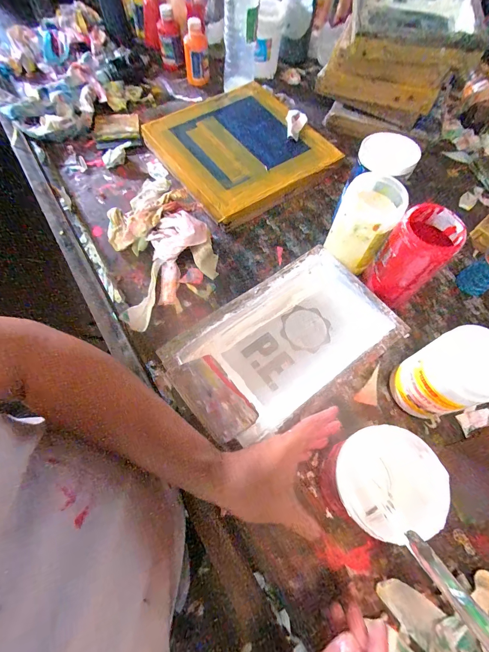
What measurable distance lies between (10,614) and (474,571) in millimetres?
514

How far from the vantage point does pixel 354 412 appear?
1.595 ft

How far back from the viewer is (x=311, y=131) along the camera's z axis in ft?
2.455

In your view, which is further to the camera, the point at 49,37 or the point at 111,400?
the point at 49,37

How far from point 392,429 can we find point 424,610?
0.750 ft

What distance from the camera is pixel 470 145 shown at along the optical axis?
80.9 cm

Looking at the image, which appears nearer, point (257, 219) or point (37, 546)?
point (37, 546)

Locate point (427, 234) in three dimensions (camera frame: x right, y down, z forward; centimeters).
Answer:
(29.9, -14.9, 50.8)

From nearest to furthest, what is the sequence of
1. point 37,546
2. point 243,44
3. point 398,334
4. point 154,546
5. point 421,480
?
point 37,546 → point 154,546 → point 421,480 → point 398,334 → point 243,44

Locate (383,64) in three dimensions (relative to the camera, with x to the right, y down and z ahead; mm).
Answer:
(309, -580, 688)

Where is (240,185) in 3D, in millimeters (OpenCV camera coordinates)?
(-8, -292, 646)

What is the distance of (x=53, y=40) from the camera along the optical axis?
865mm

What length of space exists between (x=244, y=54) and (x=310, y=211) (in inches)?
18.21

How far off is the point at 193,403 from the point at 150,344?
0.568 feet

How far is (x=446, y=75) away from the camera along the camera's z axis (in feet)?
2.240

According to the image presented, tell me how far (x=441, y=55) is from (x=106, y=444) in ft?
3.131

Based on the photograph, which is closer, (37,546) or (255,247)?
(37,546)

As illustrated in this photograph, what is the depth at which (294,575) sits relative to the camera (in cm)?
40.6

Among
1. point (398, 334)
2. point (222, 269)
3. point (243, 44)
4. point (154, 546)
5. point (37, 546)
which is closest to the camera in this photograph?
point (37, 546)

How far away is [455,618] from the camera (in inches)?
14.50

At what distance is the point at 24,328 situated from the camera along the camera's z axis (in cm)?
30.4

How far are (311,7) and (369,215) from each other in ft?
2.739

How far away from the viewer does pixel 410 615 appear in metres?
0.378
